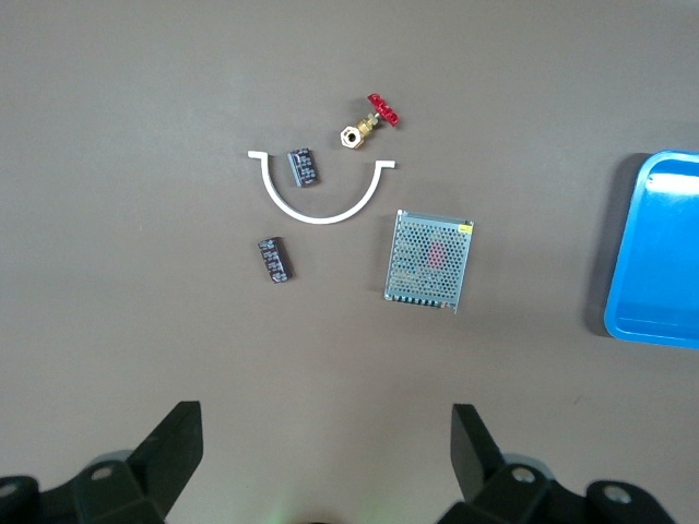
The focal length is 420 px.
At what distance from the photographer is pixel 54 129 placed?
58.8cm

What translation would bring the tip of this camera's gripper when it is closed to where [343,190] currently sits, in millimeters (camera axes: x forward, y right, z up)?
(431, -3, 169)

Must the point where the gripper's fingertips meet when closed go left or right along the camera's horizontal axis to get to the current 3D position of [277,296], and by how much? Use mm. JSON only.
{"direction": "left", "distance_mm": 100}

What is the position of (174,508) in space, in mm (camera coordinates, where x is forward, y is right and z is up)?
(699, -298, -403)

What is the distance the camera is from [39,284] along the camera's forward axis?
631 mm

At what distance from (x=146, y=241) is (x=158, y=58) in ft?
0.83

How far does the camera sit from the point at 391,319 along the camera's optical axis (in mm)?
629

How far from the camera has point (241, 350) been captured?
2.113 feet

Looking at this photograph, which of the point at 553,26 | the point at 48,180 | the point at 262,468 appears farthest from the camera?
the point at 262,468

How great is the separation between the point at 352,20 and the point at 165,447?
0.58 metres

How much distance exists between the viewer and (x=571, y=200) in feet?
1.94

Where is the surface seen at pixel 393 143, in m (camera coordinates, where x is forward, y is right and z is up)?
(0.581, 0.056, 0.169)

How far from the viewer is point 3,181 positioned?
1.977 ft

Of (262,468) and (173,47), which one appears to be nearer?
(173,47)

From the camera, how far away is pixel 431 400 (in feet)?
2.14

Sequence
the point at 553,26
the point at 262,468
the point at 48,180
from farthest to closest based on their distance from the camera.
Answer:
the point at 262,468 > the point at 48,180 > the point at 553,26

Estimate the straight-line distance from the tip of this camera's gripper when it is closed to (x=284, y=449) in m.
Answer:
0.57

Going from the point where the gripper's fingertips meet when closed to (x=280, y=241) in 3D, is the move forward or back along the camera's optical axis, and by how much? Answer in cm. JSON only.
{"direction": "forward", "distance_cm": 44.7}

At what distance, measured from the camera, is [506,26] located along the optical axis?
55.0cm

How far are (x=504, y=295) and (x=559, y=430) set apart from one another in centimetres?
24.1

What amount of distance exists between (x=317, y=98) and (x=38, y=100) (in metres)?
0.39

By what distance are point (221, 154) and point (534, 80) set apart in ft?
1.44

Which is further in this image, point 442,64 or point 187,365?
point 187,365

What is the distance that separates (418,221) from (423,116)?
0.14m

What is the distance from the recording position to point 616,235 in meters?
0.60

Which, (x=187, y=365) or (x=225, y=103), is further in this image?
(x=187, y=365)

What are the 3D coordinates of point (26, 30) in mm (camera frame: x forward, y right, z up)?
(565, -437, 317)
